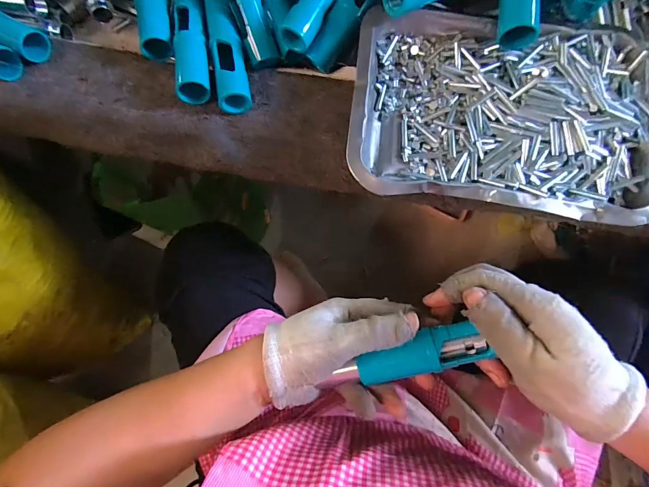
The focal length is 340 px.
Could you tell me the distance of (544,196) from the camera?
0.270 m

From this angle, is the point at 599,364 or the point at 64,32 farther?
the point at 64,32

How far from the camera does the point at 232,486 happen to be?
199 mm

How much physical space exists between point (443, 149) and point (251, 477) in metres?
0.283

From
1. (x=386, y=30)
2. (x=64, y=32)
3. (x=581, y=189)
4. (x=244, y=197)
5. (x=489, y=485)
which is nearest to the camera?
(x=489, y=485)

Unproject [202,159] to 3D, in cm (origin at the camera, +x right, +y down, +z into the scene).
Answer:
(-12.3, -8.5, 34.1)

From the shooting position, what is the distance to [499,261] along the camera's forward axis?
37.31 inches

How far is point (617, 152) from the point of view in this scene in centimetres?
28.3

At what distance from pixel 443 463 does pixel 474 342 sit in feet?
0.303

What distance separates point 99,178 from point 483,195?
0.590 metres

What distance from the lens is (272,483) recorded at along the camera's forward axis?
21.1 cm

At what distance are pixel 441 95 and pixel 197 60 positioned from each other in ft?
0.731

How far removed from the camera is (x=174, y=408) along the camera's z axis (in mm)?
240

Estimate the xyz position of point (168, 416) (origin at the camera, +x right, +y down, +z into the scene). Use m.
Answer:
(-0.109, 0.121, 0.238)

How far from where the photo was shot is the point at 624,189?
0.283 meters

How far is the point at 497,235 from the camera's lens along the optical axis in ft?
3.050

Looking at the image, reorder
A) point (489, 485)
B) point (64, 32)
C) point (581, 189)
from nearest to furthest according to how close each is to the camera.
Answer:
point (489, 485) → point (581, 189) → point (64, 32)

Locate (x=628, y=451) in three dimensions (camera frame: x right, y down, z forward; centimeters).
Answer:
(17.6, 12.0, 20.3)

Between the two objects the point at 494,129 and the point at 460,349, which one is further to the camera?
the point at 494,129

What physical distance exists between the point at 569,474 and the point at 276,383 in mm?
370

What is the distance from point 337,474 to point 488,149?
27.0 centimetres

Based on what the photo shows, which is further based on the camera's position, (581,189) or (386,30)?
(386,30)

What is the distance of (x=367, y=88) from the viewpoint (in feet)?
0.931
